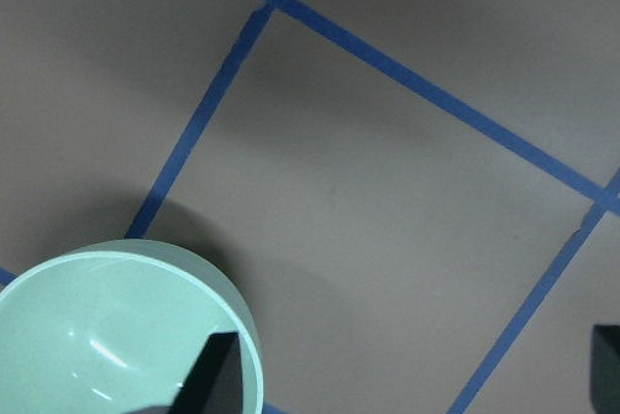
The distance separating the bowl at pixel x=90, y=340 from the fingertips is 26.3 cm.
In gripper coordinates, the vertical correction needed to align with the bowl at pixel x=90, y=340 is 8.5 cm down.
